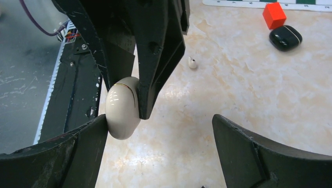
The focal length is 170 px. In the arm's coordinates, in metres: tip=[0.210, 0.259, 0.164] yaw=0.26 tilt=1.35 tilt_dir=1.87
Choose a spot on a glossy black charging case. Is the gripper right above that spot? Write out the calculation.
Glossy black charging case: pixel (286, 37)
Going straight down, the gripper lands at: (177, 149)
Offset right in the image ~ 0.215 m
Offset up in the image ~ 0.190 m
Image right, in the arm's axes = (cos(yaw), sin(yaw)) = (cos(0.26), sin(0.26)) = (0.966, 0.257)
Image up, in the arm's axes = (-sin(yaw), cos(yaw)) = (-0.257, 0.966)
Move = offset right * image right + offset up * image up = 0.215 * (0.966, 0.257) + 0.190 * (-0.257, 0.966) = (0.159, 0.239) m
Goal = tip + move = (0.210, 0.259) + (0.159, 0.239) = (0.369, 0.498) m
Length of the move = sqrt(0.159**2 + 0.239**2) = 0.287 m
Lined up (within 0.02 m)? 0.287 >= 0.02, so no
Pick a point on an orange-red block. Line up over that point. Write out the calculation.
Orange-red block: pixel (274, 14)
Going straight down, the gripper lands at: (177, 149)
Offset right in the image ~ 0.208 m
Offset up in the image ~ 0.251 m
Image right, in the arm's axes = (cos(yaw), sin(yaw)) = (cos(0.26), sin(0.26)) = (0.966, 0.257)
Image up, in the arm's axes = (-sin(yaw), cos(yaw)) = (-0.257, 0.966)
Move = offset right * image right + offset up * image up = 0.208 * (0.966, 0.257) + 0.251 * (-0.257, 0.966) = (0.136, 0.296) m
Goal = tip + move = (0.210, 0.259) + (0.136, 0.296) = (0.346, 0.555) m
Length of the move = sqrt(0.136**2 + 0.296**2) = 0.326 m
Lined up already (within 0.02 m)? 0.326 >= 0.02, so no
